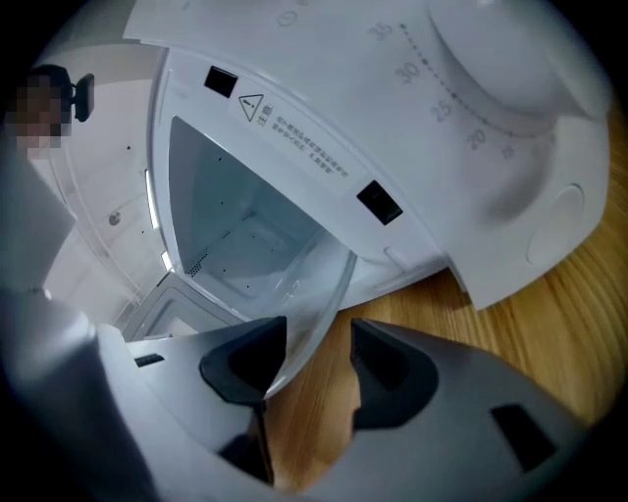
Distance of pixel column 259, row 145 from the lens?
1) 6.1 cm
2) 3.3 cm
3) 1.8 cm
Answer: 1)
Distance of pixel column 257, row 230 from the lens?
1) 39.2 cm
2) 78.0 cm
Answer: 1)
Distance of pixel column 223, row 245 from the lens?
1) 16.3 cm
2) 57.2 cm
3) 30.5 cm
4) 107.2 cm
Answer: 3)
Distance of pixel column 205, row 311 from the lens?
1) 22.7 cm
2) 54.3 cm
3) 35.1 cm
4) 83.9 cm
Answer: 1)
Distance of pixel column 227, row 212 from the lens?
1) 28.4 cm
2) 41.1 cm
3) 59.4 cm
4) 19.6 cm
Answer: 1)
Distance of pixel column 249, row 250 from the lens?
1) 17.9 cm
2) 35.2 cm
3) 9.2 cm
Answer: 2)
